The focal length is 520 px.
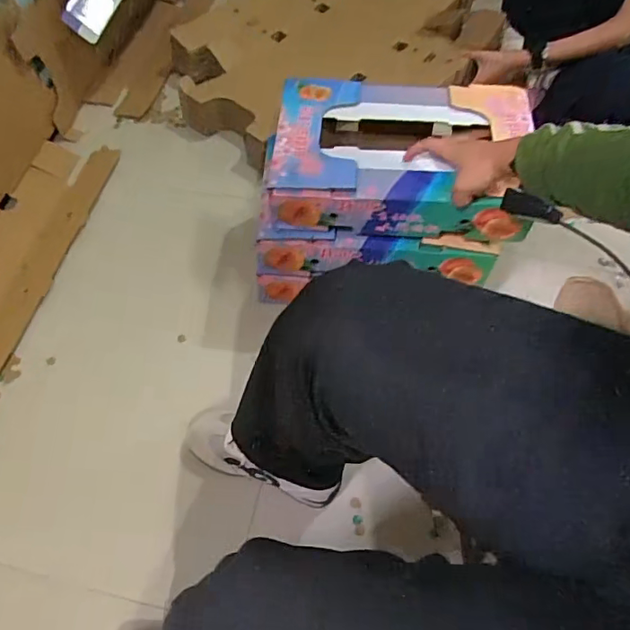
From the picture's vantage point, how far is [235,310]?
39.93 inches

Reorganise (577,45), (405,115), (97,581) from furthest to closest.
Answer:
(577,45) > (405,115) > (97,581)

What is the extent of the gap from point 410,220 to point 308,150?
194 mm

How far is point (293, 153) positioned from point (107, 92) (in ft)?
2.71

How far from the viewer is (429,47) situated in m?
1.36

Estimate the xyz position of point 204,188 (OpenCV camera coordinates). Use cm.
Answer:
(-25.7, -29.1, 120.4)

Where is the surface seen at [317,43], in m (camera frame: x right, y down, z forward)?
(0.003, -0.777, 1.532)

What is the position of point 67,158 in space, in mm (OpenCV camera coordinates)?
(-577, -363, 1209)

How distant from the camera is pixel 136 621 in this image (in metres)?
0.72

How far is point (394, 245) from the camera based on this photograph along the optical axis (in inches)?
34.41

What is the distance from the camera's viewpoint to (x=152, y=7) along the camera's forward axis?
58.47 inches

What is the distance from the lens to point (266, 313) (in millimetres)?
1007

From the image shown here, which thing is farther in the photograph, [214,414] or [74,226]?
[74,226]

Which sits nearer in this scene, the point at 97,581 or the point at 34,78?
the point at 97,581

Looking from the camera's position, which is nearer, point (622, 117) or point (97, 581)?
point (97, 581)

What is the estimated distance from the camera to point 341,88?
903mm

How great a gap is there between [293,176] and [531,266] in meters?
0.57

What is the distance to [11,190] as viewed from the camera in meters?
1.10

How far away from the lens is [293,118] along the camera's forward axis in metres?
0.86

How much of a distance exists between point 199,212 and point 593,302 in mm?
874

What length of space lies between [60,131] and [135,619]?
1.07m

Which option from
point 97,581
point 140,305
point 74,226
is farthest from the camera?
point 74,226

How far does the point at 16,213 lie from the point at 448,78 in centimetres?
106.2
